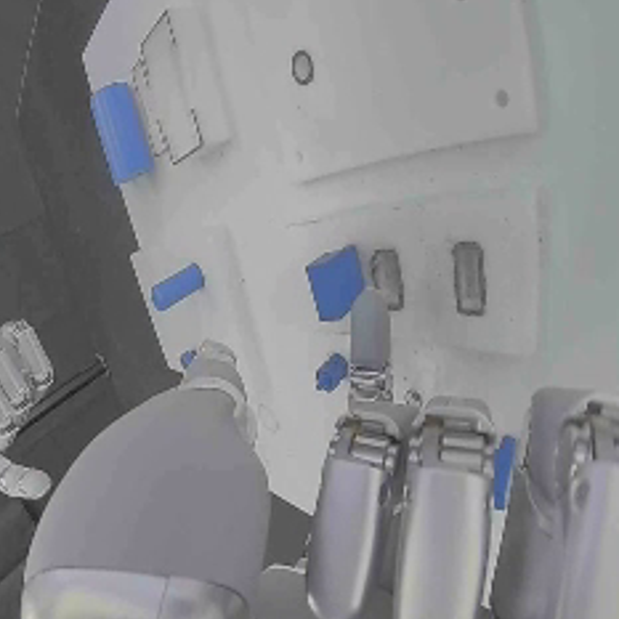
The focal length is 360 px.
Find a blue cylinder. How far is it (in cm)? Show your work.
Position in the image: (120, 131)
Edge pixels: (107, 85), (135, 176)
Span in the image = √((135 - 107)² + (176 - 85)²) = 95 px
Physical span ≈ 5.6 cm
Distance from the camera = focal length × physical span / span in the image = 360 × 5.6 / 95 = 21.2 cm
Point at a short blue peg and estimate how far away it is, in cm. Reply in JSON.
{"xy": [338, 282], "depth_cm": 14.2}
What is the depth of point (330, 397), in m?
0.211
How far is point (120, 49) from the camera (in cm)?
21.1
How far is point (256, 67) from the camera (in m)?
0.149
